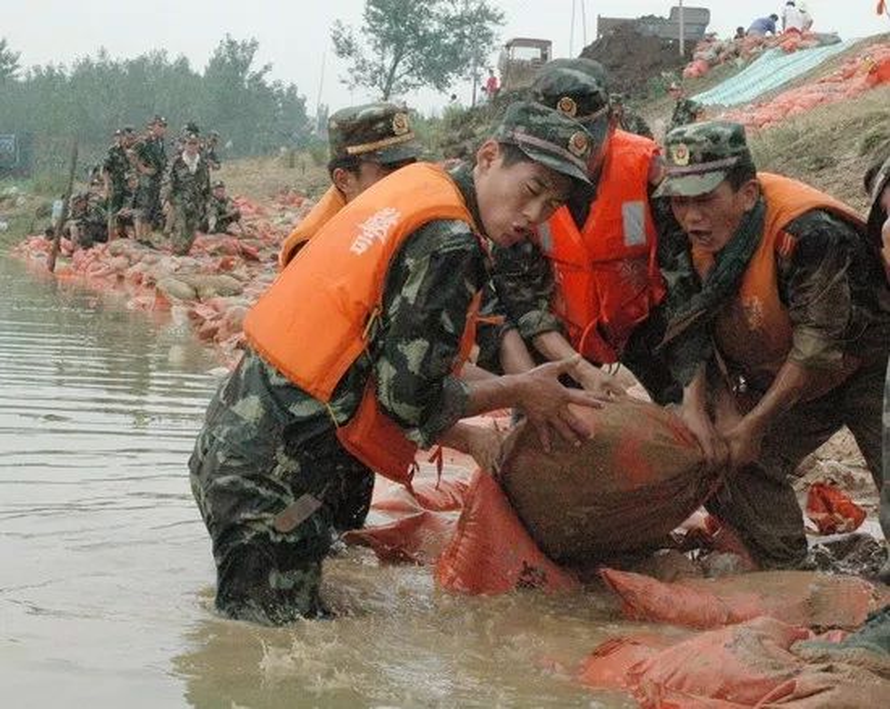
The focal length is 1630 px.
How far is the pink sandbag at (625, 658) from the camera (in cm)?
359.6
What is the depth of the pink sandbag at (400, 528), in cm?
500.0
